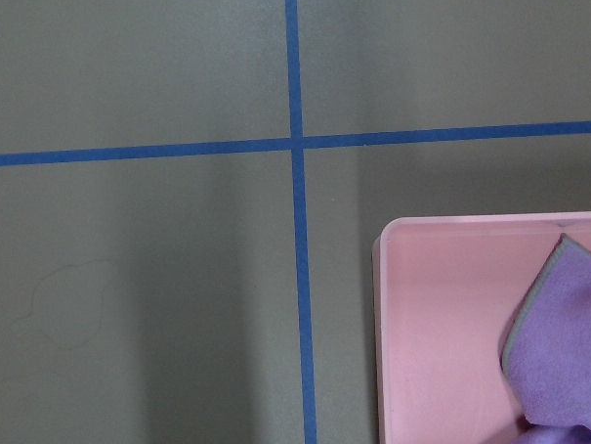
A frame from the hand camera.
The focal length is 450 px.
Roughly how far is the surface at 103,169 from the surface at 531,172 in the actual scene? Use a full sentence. Measured point to point, the surface at 103,169 and the surface at 531,172 are 356 mm apart.
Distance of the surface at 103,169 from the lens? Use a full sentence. From the lens, the surface at 103,169 is about 382 mm away.
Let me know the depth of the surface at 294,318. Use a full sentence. The surface at 294,318 appears at a camera distance of 372 mm.
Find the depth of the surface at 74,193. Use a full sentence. The surface at 74,193 has a depth from the camera of 382 mm.
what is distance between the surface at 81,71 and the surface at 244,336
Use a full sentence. Taking depth into account, the surface at 81,71 and the surface at 244,336 are 264 mm apart.
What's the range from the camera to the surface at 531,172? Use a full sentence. The camera sees the surface at 531,172 at a depth of 370 mm.
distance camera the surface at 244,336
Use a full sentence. Looking through the camera, the surface at 244,336 is about 372 mm away.
